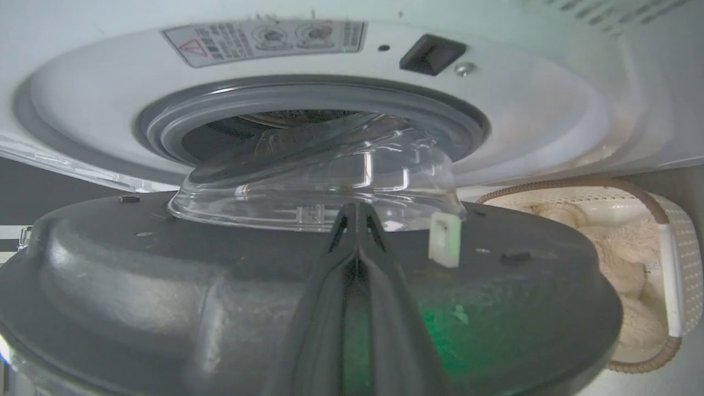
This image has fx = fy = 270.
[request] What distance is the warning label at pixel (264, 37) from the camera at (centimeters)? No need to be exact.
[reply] about 10 cm
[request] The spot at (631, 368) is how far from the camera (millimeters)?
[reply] about 287 mm
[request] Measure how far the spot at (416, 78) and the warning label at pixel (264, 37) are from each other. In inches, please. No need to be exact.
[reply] about 3 in
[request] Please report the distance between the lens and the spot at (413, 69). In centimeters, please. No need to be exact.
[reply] about 12 cm
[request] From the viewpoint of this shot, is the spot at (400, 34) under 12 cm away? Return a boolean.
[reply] true
